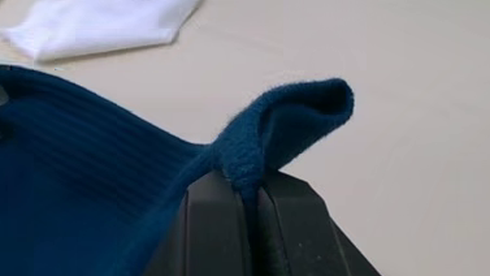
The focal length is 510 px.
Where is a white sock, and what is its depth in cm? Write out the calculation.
Location: (143, 12)
Opposite edges: (8, 39), (199, 1)
Size in the image = √((199 − 8)² + (39 − 1)²) = 195 px
Physical size ≈ 14.7 cm
Depth = focal length × physical size ÷ size in the image = 510 × 14.7 ÷ 195 = 38.4 cm
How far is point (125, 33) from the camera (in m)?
0.353
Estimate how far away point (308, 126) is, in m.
0.096
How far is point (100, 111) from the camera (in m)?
0.164
